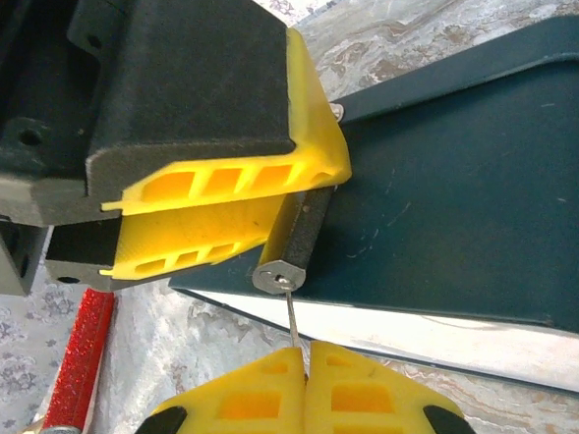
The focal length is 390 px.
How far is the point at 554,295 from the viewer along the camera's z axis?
0.220 ft

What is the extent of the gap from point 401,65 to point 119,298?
459mm

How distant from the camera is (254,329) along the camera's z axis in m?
0.313

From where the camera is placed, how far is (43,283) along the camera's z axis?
23.95 inches

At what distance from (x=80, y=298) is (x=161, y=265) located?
2.021 feet

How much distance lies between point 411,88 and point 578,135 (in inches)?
1.97

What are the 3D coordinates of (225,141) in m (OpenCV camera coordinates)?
(-0.012, -0.014, 0.071)

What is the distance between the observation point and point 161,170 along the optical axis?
0.229ft

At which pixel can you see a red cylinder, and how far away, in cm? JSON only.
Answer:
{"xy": [82, 348], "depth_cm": 46.1}

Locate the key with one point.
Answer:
(292,321)

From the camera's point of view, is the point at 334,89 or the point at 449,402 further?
the point at 334,89

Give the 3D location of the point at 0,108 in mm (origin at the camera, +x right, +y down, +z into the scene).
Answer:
(-47, -18, 63)

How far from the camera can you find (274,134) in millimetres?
78

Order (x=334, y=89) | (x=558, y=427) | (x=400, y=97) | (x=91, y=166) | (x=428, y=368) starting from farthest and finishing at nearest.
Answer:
(x=334, y=89), (x=428, y=368), (x=558, y=427), (x=400, y=97), (x=91, y=166)

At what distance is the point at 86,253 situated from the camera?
101mm

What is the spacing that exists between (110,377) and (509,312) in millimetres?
474

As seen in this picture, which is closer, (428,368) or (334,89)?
(428,368)

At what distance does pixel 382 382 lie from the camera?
0.232ft

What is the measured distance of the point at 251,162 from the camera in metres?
0.079

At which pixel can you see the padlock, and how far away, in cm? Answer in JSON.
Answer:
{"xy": [300, 236], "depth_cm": 10.1}
